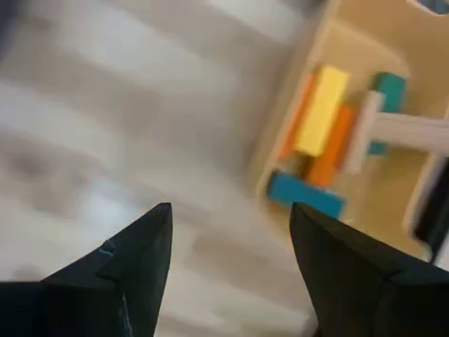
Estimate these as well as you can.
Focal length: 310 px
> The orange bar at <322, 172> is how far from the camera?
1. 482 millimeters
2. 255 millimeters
2
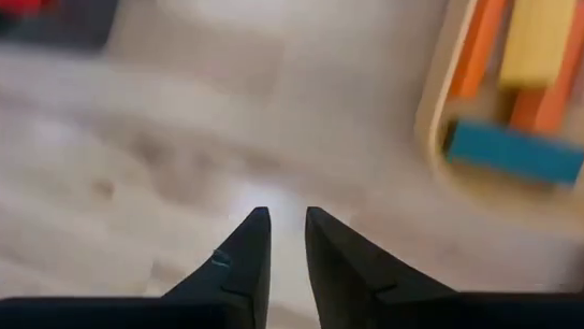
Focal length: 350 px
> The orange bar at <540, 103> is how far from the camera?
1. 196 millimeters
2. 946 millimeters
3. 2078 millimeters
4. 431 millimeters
1
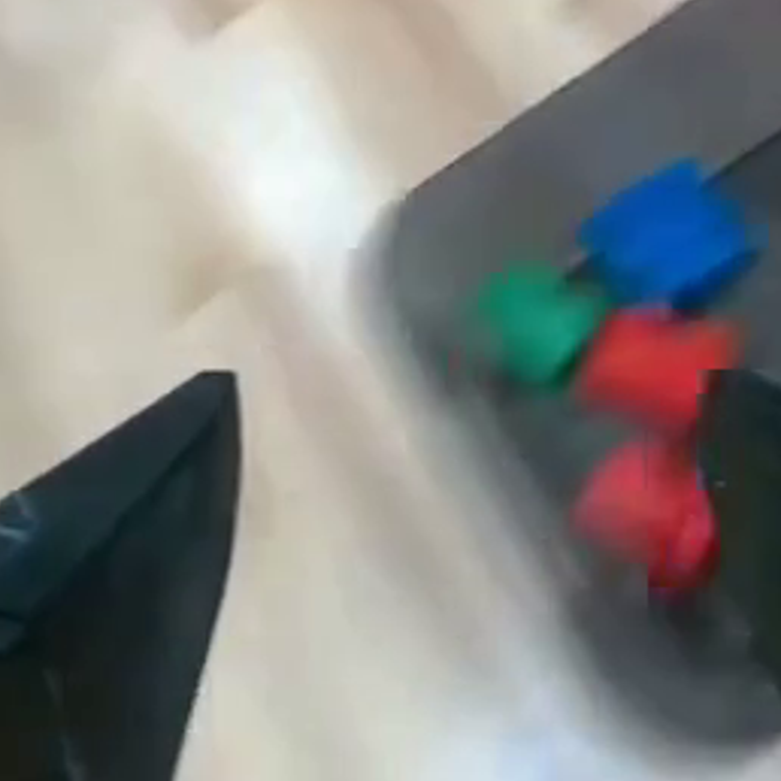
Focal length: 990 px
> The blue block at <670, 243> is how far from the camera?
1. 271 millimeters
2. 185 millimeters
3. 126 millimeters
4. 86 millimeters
1
